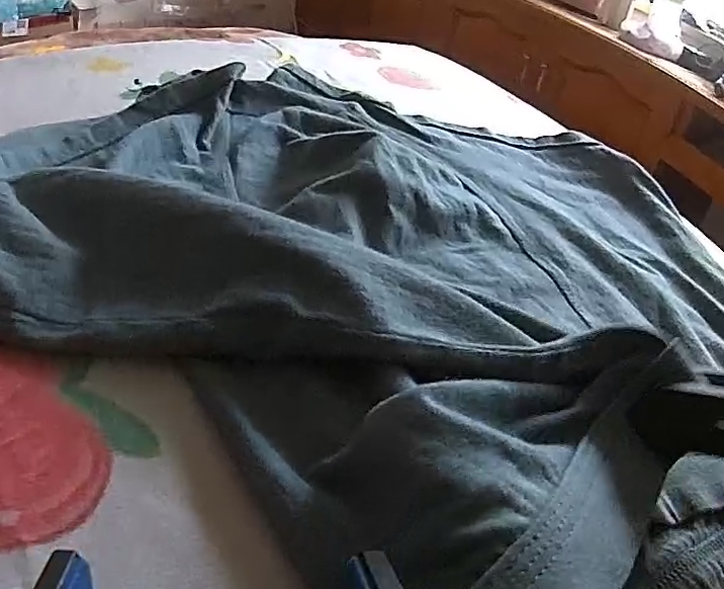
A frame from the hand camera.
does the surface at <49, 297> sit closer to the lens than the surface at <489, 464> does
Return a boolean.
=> false
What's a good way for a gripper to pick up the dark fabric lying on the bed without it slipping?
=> Pinch a raised fold or a thick seamed edge firmly, then lift slowly so the soft cloth doesn't slide out.
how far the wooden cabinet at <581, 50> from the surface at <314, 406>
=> The distance is about 143.2 centimeters.
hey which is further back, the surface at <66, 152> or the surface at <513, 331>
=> The surface at <66, 152> is more distant.
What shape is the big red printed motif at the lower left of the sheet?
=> It's a rounded, roughly circular shape, partly cut off by the edge of the photo.
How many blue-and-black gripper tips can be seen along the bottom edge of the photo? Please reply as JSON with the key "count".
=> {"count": 2}
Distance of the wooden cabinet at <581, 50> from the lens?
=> I'd estimate 132.7 centimeters.
